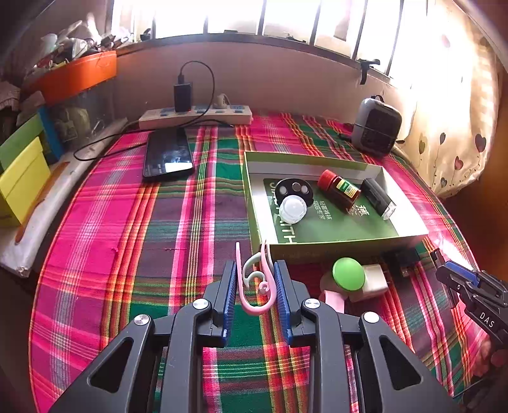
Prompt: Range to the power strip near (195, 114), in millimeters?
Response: Depth: 363 millimeters.

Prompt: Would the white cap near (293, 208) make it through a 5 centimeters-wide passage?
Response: yep

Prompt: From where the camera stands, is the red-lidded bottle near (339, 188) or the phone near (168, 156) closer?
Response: That's the red-lidded bottle.

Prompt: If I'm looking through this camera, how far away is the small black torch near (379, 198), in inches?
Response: It's about 9.4 inches away.

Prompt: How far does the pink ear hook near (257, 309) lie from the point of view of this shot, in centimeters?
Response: It's about 11.0 centimeters away.

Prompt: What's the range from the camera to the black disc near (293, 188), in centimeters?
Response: Close to 21.9 centimeters.

